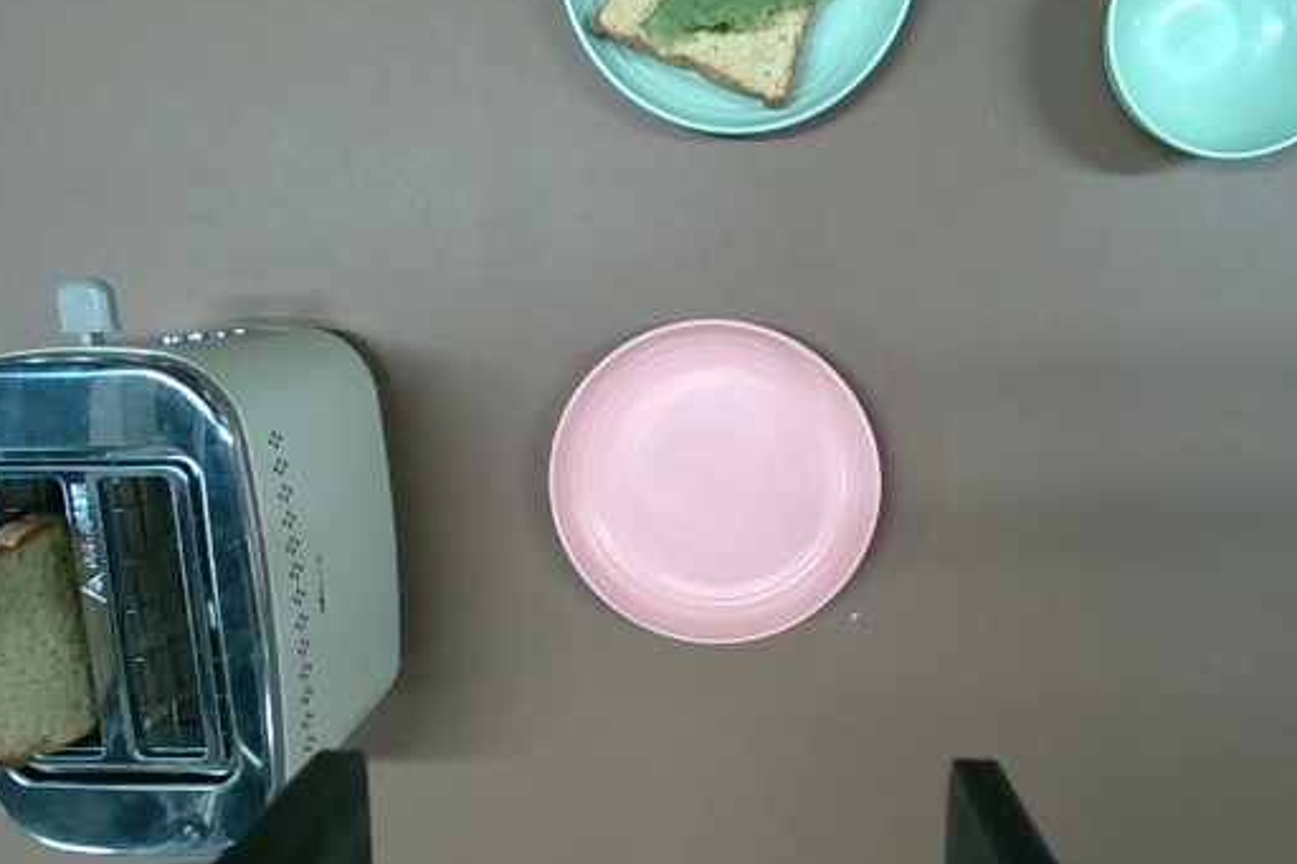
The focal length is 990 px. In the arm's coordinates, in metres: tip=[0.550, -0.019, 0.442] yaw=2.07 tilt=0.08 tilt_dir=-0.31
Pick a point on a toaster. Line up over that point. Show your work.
Toaster: pixel (211, 462)
Where the gripper would land: (748, 439)
Offset right in the picture ≈ -0.235 m
Offset up in the picture ≈ 0.018 m (as if seen from straight overhead; perspective puts the point's pixel below the landing spot)
Picture right, in the arm's axes = (cos(yaw), sin(yaw)) = (cos(2.07), sin(2.07)) = (-0.479, 0.878)
Picture up, in the arm's axes = (-sin(yaw), cos(yaw)) = (-0.878, -0.479)
Move = offset right × picture right + offset up × picture up = -0.235 × (-0.479, 0.878) + 0.018 × (-0.878, -0.479) = (0.097, -0.215) m
Target = tip + move = (0.550, -0.019) + (0.097, -0.215) = (0.647, -0.234) m
Length of the move = √(0.097² + (-0.215)²) = 0.236 m
Lined up before moving (within 0.02 m)? 0.236 ≥ 0.02, so no
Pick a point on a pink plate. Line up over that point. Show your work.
Pink plate: pixel (718, 482)
Where the gripper would land: (748, 439)
Offset right in the picture ≈ -0.019 m
Offset up in the picture ≈ -0.027 m
Picture right, in the arm's axes = (cos(yaw), sin(yaw)) = (cos(2.07), sin(2.07)) = (-0.479, 0.878)
Picture up, in the arm's axes = (-sin(yaw), cos(yaw)) = (-0.878, -0.479)
Move = offset right × picture right + offset up × picture up = -0.019 × (-0.479, 0.878) + (-0.027) × (-0.878, -0.479) = (0.033, -0.004) m
Target = tip + move = (0.550, -0.019) + (0.033, -0.004) = (0.583, -0.023) m
Length of the move = √(0.033² + (-0.004)²) = 0.033 m
Lined up before moving (within 0.02 m)? 0.033 ≥ 0.02, so no
